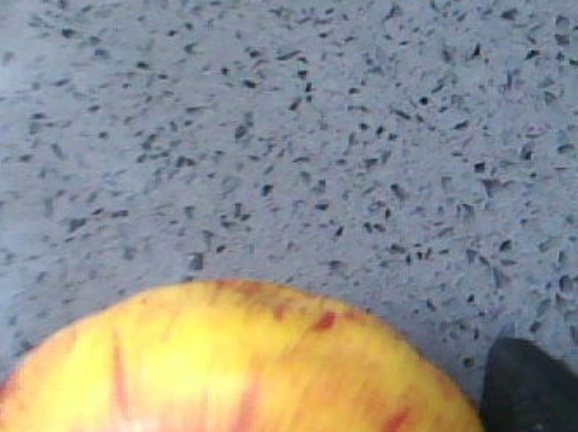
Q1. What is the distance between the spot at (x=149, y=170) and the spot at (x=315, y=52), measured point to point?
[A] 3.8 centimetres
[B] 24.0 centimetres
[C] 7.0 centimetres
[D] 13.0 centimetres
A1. A

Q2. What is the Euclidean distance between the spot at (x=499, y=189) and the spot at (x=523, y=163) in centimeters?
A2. 0.6 centimetres

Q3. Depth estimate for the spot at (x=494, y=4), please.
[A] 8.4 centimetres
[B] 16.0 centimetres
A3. B

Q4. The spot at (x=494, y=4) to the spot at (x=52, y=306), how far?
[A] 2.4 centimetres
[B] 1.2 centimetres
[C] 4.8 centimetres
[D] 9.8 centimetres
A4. D

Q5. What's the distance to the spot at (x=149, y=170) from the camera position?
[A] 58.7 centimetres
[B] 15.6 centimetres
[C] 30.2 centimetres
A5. B

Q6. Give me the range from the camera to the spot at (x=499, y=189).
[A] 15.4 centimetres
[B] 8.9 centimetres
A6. A

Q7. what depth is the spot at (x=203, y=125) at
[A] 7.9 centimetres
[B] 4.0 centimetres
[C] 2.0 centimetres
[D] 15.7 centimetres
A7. D

